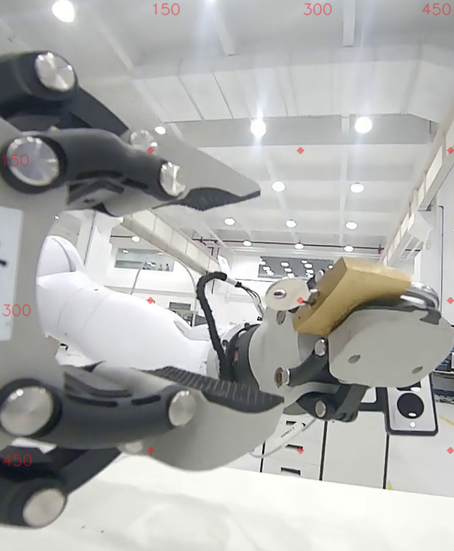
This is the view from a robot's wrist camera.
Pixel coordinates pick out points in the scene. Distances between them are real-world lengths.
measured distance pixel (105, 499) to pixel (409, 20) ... 4.34 m
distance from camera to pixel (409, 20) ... 3.07 m
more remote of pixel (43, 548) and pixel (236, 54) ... pixel (236, 54)
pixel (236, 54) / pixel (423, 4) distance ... 1.98 m
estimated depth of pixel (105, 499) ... 0.40 m
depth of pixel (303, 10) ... 3.17 m
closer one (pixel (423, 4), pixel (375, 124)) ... pixel (423, 4)
